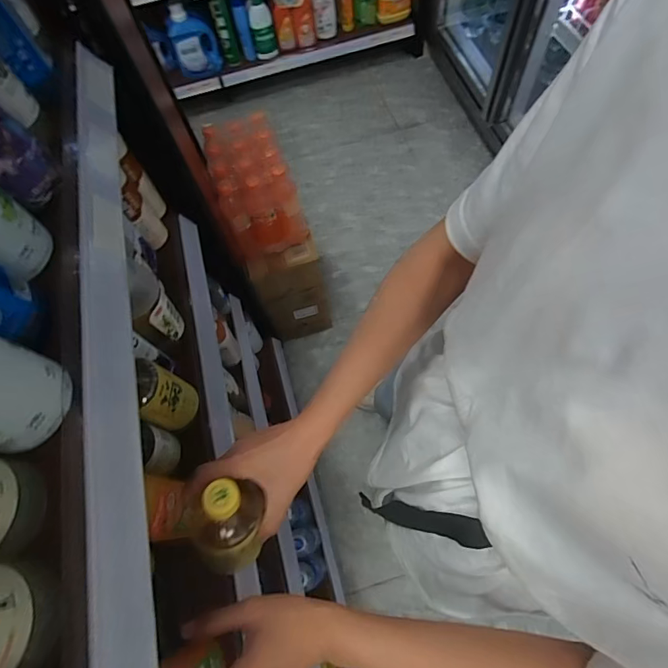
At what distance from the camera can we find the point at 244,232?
1.027 metres

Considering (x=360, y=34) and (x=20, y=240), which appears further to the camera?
(x=360, y=34)

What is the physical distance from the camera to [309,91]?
6.930ft

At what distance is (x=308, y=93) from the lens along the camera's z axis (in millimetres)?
2114

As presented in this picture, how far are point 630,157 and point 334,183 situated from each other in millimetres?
1766

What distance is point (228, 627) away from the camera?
0.345 m

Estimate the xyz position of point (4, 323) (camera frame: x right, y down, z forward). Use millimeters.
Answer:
(-223, -7, 286)

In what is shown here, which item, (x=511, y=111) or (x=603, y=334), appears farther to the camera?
(x=511, y=111)

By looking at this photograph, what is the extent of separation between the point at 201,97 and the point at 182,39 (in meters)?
0.226

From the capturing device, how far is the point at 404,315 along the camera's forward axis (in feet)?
1.272

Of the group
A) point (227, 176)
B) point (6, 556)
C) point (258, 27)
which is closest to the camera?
point (6, 556)

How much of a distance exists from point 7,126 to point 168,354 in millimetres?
349

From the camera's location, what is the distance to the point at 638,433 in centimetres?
18.2

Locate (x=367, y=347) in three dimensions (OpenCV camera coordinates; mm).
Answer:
(32, 13, 400)

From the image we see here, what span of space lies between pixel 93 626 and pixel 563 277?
0.344m

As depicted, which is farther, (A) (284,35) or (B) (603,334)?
(A) (284,35)

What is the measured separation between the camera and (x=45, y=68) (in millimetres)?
410

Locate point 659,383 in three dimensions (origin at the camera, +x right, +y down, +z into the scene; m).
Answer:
(0.139, 0.021, 0.177)

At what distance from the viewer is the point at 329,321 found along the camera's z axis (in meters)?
1.489

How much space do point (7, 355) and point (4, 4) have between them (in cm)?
33.2

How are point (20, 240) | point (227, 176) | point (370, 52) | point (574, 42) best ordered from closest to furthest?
point (20, 240), point (227, 176), point (574, 42), point (370, 52)

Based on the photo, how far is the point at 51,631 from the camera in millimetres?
248

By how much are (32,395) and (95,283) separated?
0.112 metres
